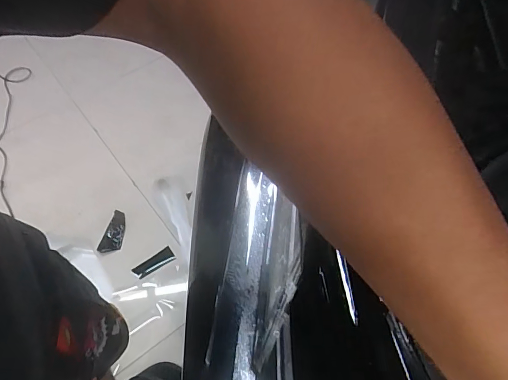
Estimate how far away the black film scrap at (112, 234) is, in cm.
146.6
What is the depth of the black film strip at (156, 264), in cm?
142.9
